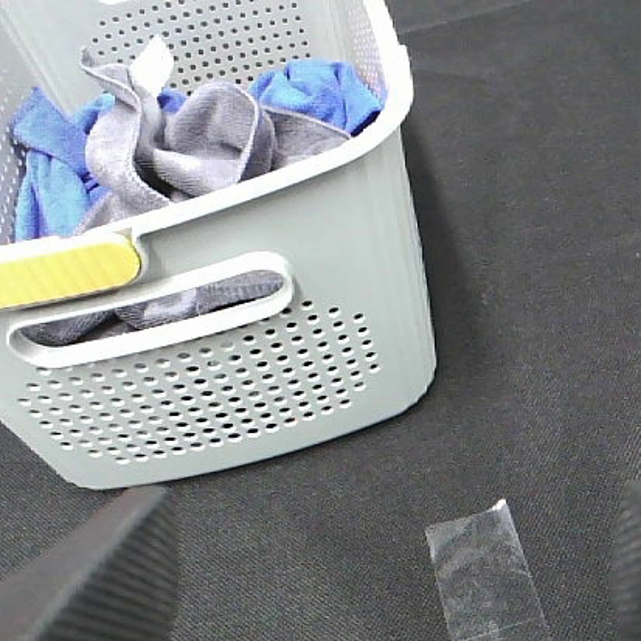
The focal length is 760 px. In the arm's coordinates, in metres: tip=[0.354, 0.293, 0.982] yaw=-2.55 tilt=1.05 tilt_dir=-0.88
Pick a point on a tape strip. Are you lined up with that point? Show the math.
Tape strip: at (500, 620)
Where the gripper would land, going straight down: below the image
Error right in the image ≈ 0.013 m
Error up in the image ≈ 0.071 m
Image right, in the arm's axes = (cos(yaw), sin(yaw)) = (cos(-2.55), sin(-2.55)) = (-0.830, -0.558)
Image up, in the arm's axes = (-sin(yaw), cos(yaw)) = (0.558, -0.830)
Move = error right · image right + error up · image up = 0.013 · (-0.830, -0.558) + 0.071 · (0.558, -0.830) = (0.029, -0.066) m
Goal = tip + move = (0.354, 0.293) + (0.029, -0.066) = (0.383, 0.227) m
Distance to move = √(0.029² + (-0.066)²) = 0.072 m
Lined up (within 0.02 m)? 0.072 ≥ 0.02, so no
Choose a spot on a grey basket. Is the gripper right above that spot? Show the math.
Grey basket: at (227, 374)
Where the gripper would land, going straight down: below the image
Error right in the image ≈ -0.105 m
Error up in the image ≈ 0.165 m
Image right, in the arm's axes = (cos(yaw), sin(yaw)) = (cos(-2.55), sin(-2.55)) = (-0.830, -0.558)
Image up, in the arm's axes = (-sin(yaw), cos(yaw)) = (0.558, -0.830)
Move = error right · image right + error up · image up = -0.105 · (-0.830, -0.558) + 0.165 · (0.558, -0.830) = (0.179, -0.078) m
Goal = tip + move = (0.354, 0.293) + (0.179, -0.078) = (0.533, 0.215) m
Distance to move = √(0.179² + (-0.078)²) = 0.195 m
Lined up (within 0.02 m)? 0.195 ≥ 0.02, so no
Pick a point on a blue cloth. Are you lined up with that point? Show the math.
Blue cloth: at (312, 92)
Where the gripper would land, going straight down: below the image
Error right in the image ≈ -0.080 m
Error up in the image ≈ 0.399 m
Image right, in the arm's axes = (cos(yaw), sin(yaw)) = (cos(-2.55), sin(-2.55)) = (-0.830, -0.558)
Image up, in the arm's axes = (-sin(yaw), cos(yaw)) = (0.558, -0.830)
Move = error right · image right + error up · image up = -0.080 · (-0.830, -0.558) + 0.399 · (0.558, -0.830) = (0.289, -0.287) m
Goal = tip + move = (0.354, 0.293) + (0.289, -0.287) = (0.643, 0.006) m
Distance to move = √(0.289² + (-0.287)²) = 0.407 m
Lined up (within 0.02 m)? 0.407 ≥ 0.02, so no
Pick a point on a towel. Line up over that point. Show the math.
Towel: at (194, 140)
Where the gripper would land, going straight down: below the image
Error right in the image ≈ -0.152 m
Error up in the image ≈ 0.351 m
Image right, in the arm's axes = (cos(yaw), sin(yaw)) = (cos(-2.55), sin(-2.55)) = (-0.830, -0.558)
Image up, in the arm's axes = (-sin(yaw), cos(yaw)) = (0.558, -0.830)
Move = error right · image right + error up · image up = -0.152 · (-0.830, -0.558) + 0.351 · (0.558, -0.830) = (0.322, -0.207) m
Goal = tip + move = (0.354, 0.293) + (0.322, -0.207) = (0.676, 0.086) m
Distance to move = √(0.322² + (-0.207)²) = 0.383 m
Lined up before moving (within 0.02 m)? 0.383 ≥ 0.02, so no
